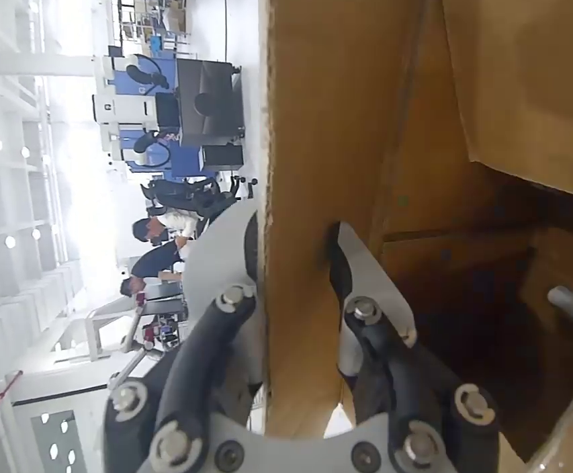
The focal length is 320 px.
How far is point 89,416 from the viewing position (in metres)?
7.427

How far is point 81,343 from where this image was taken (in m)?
7.250

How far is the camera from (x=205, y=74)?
3338 millimetres

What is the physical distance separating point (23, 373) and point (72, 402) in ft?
3.981

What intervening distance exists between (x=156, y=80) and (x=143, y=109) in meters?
0.333

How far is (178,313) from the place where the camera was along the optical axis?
3221mm

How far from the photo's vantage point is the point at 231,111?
3.477 meters

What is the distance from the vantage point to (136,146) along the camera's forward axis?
11.268 ft

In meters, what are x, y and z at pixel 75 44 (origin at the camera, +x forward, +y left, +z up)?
(6.224, 4.201, 3.818)

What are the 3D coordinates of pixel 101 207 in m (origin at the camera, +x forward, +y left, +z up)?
(6.776, 3.870, 0.611)

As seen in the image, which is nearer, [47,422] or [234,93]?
[234,93]

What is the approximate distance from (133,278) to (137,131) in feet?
5.459

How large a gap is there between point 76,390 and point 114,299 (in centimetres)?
233.2

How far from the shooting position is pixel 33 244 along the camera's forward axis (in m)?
6.844

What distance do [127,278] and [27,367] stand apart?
18.552ft

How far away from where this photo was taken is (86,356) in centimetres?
731.3

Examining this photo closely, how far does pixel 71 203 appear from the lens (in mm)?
6718

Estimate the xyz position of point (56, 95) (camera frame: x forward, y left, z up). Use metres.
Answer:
(6.363, 4.639, 2.838)

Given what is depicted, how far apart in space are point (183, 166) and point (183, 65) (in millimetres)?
1391
